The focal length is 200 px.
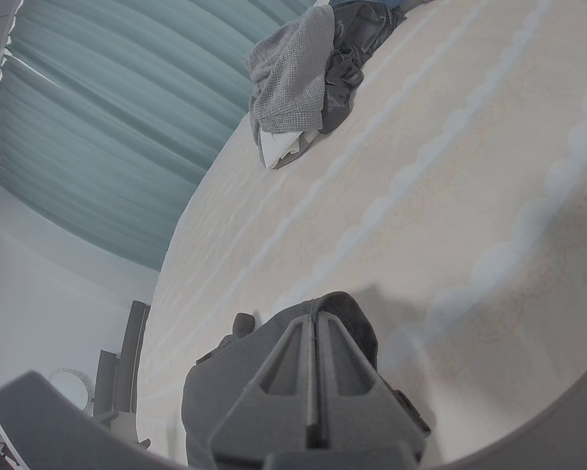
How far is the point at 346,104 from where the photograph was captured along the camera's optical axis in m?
0.207

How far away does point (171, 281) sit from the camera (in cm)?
70.4

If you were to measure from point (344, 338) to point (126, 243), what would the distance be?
2.709 metres

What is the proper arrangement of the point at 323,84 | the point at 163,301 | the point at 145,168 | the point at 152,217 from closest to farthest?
1. the point at 323,84
2. the point at 163,301
3. the point at 145,168
4. the point at 152,217

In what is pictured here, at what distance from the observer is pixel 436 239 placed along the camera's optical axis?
0.312ft

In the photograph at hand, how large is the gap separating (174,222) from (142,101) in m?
1.152

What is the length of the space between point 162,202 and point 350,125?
1.998 meters

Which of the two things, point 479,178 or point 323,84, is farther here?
point 323,84

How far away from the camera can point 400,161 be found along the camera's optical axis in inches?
5.08

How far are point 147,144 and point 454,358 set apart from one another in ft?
6.199

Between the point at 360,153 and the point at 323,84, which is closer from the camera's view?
the point at 360,153

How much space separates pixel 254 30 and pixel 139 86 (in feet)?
2.865

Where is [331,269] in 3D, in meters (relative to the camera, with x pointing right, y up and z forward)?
(0.028, -0.025, 0.148)

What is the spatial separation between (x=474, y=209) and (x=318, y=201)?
0.131 meters

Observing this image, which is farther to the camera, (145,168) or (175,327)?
(145,168)

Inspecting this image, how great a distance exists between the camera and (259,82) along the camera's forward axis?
0.836 ft

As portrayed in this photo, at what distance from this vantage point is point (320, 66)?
0.655 feet

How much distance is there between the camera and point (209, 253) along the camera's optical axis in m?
0.415

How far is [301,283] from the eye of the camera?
0.551ft

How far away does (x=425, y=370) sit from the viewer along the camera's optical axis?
0.252ft

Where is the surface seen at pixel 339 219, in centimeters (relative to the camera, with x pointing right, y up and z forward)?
(3.7, 1.2, 15.9)

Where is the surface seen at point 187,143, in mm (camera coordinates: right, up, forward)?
(-823, 677, 1379)

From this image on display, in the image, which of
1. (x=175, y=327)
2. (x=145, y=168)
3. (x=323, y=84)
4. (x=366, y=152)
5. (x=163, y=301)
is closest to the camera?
(x=366, y=152)
